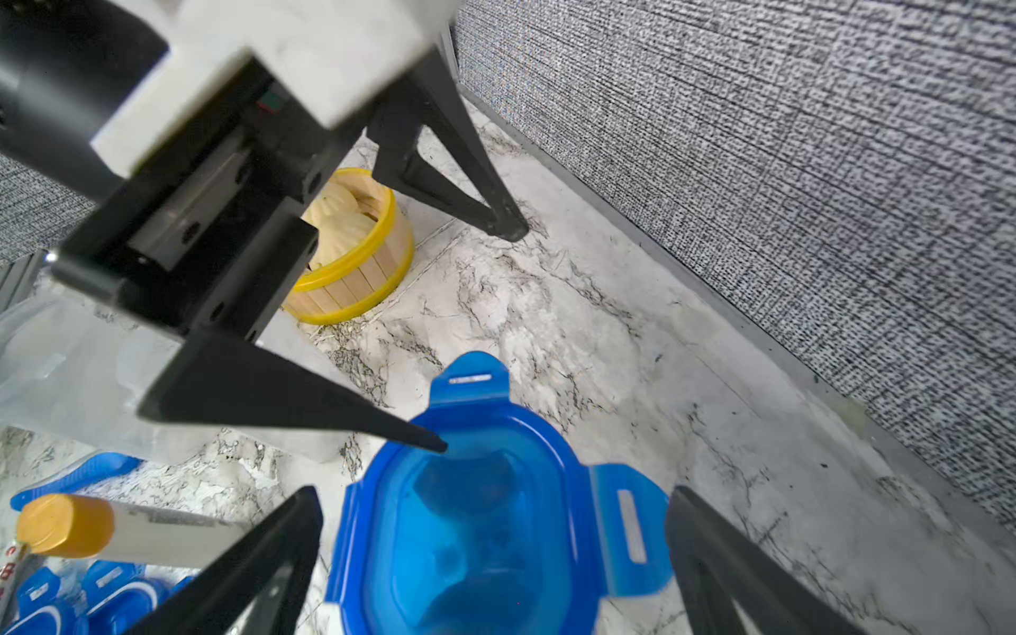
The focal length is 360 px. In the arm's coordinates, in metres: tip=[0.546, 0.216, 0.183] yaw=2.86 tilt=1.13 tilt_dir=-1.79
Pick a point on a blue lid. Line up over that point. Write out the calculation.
Blue lid: pixel (481, 543)
Where the gripper would land: (531, 565)
Offset right in the picture ~ -0.009 m
Offset up in the picture ~ -0.004 m
Picture right, in the arm's axes = (cos(yaw), sin(yaw)) = (cos(2.86), sin(2.86)) = (-0.961, 0.278)
Picture up, in the arm's axes = (-sin(yaw), cos(yaw)) = (-0.278, -0.961)
Move = offset right * picture right + offset up * picture up = -0.009 * (-0.961, 0.278) + (-0.004) * (-0.278, -0.961) = (0.010, 0.001) m
Target = tip + move = (0.546, 0.216) + (0.010, 0.001) = (0.556, 0.217) m
Length of the move = sqrt(0.010**2 + 0.001**2) = 0.010 m
Lined up before moving (within 0.02 m)? 0.010 < 0.02, so yes
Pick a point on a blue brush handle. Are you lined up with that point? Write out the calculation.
Blue brush handle: pixel (100, 466)
Where the gripper would land: (531, 565)
Offset right in the picture ~ -0.372 m
Offset up in the picture ~ 0.068 m
Picture right, in the arm's axes = (cos(yaw), sin(yaw)) = (cos(2.86), sin(2.86)) = (-0.961, 0.278)
Picture up, in the arm's axes = (-sin(yaw), cos(yaw)) = (-0.278, -0.961)
Move = offset right * picture right + offset up * picture up = -0.372 * (-0.961, 0.278) + 0.068 * (-0.278, -0.961) = (0.339, -0.169) m
Target = tip + move = (0.546, 0.216) + (0.339, -0.169) = (0.885, 0.047) m
Length of the move = sqrt(0.339**2 + (-0.169)**2) = 0.379 m
Lined up (within 0.02 m)? 0.379 >= 0.02, so no
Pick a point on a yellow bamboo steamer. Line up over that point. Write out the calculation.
Yellow bamboo steamer: pixel (333, 294)
Where the gripper would land: (531, 565)
Offset right in the picture ~ -0.176 m
Offset up in the picture ~ 0.200 m
Picture right, in the arm's axes = (cos(yaw), sin(yaw)) = (cos(2.86), sin(2.86)) = (-0.961, 0.278)
Picture up, in the arm's axes = (-sin(yaw), cos(yaw)) = (-0.278, -0.961)
Move = offset right * picture right + offset up * picture up = -0.176 * (-0.961, 0.278) + 0.200 * (-0.278, -0.961) = (0.114, -0.241) m
Target = tip + move = (0.546, 0.216) + (0.114, -0.241) = (0.660, -0.025) m
Length of the move = sqrt(0.114**2 + (-0.241)**2) = 0.267 m
Lined up before moving (within 0.02 m)? 0.267 >= 0.02, so no
